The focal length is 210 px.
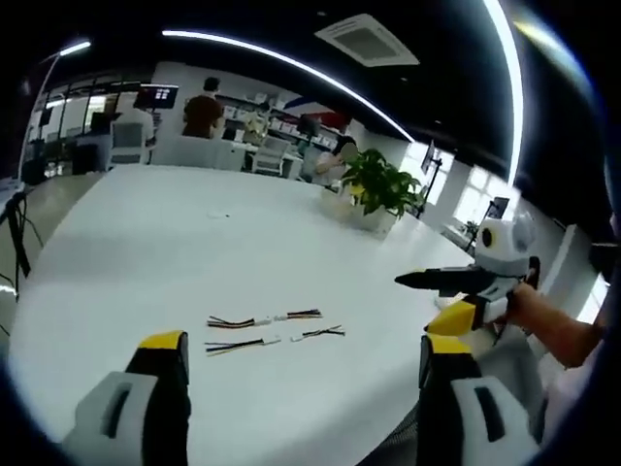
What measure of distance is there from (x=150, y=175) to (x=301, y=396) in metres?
0.902

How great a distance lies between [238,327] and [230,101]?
557.0cm

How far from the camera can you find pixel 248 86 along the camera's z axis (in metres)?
4.037

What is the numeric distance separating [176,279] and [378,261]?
1.762 feet

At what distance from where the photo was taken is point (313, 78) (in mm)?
4138

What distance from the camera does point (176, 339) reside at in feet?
0.249

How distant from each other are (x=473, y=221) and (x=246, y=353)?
572.9 cm

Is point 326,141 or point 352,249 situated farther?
point 326,141

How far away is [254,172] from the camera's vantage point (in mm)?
2871

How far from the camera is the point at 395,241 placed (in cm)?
84.5

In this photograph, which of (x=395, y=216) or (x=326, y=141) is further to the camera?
(x=326, y=141)

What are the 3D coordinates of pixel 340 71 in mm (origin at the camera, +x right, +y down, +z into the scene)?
(695, -3560, 3170)

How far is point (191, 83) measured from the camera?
307.5cm

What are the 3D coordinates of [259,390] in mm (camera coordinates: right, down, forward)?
(-54, 169, 182)

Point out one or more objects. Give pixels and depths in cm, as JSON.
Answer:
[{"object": "potted plant", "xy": [378, 189], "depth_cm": 74.6}, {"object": "white table", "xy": [146, 243], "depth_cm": 31.6}]

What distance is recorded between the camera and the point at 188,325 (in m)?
0.222

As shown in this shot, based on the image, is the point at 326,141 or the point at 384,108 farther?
the point at 326,141

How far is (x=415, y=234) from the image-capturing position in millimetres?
1137
